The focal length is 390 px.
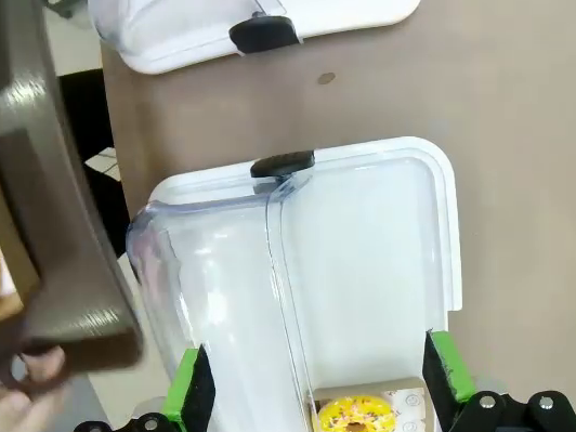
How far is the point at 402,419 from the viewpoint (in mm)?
423

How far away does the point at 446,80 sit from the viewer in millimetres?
344

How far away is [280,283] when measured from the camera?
40.7 centimetres

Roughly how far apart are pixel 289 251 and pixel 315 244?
0.092 ft

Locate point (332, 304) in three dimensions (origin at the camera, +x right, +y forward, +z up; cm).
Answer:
(4.7, 40.4, -9.3)

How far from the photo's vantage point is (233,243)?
0.405 m

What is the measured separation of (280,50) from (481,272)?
308 millimetres

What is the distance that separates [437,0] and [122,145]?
1.188 ft

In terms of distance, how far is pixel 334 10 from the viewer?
326mm

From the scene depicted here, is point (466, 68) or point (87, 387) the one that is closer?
point (466, 68)

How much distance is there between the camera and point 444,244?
1.168ft

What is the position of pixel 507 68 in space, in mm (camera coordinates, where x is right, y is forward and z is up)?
(218, 332, 150)

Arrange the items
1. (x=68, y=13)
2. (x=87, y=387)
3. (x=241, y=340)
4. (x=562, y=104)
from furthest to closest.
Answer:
(x=87, y=387)
(x=68, y=13)
(x=241, y=340)
(x=562, y=104)

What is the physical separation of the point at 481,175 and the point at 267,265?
238 millimetres

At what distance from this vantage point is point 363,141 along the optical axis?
0.369m

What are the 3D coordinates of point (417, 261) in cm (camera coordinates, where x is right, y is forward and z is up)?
(13.1, 38.0, -4.6)

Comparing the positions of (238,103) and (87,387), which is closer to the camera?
(238,103)

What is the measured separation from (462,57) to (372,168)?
145 mm

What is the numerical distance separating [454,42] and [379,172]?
0.152 meters

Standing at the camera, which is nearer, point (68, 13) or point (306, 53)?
point (306, 53)

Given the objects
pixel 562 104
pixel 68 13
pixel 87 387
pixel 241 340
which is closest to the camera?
pixel 562 104

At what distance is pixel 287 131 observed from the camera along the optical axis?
376mm

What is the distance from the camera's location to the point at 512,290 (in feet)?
1.249
